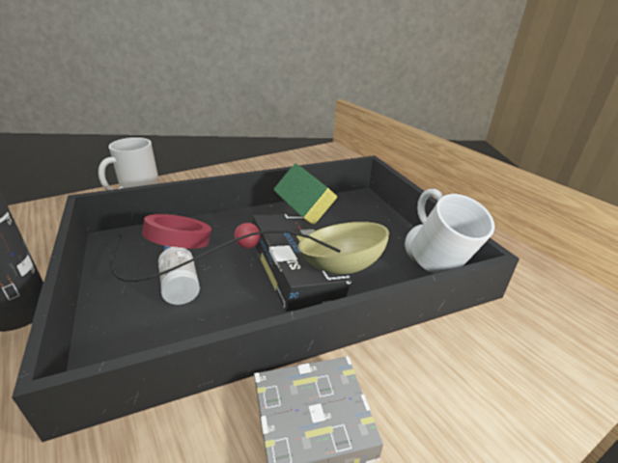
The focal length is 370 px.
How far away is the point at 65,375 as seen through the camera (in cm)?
34.8

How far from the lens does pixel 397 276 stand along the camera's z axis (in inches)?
23.47

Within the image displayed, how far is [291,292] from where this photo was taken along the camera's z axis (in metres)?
0.49

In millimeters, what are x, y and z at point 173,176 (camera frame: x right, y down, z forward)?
(-320, -131, 883)

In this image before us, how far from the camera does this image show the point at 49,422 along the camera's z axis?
0.36 metres

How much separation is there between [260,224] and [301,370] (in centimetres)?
26.6

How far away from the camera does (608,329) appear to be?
0.52 metres

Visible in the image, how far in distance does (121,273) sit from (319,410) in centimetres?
38.3

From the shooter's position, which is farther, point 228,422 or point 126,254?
point 126,254

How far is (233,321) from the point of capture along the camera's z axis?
0.51 m

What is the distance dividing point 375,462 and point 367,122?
79.7cm

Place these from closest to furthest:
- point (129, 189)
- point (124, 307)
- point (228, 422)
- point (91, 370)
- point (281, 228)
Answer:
point (91, 370) < point (228, 422) < point (124, 307) < point (281, 228) < point (129, 189)

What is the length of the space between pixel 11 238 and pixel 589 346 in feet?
2.43

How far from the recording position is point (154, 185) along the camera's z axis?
0.68m

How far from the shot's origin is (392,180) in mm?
763

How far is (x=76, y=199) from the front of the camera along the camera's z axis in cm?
63.2

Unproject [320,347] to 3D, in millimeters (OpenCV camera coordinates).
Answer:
(14, 143, 459)

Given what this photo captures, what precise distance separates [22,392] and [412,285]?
0.42 metres

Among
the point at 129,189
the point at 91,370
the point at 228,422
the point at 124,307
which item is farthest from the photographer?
the point at 129,189

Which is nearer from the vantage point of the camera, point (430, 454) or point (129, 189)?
point (430, 454)

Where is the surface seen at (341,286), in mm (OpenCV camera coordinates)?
(45, 77, 518)

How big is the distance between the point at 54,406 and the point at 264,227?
0.35m
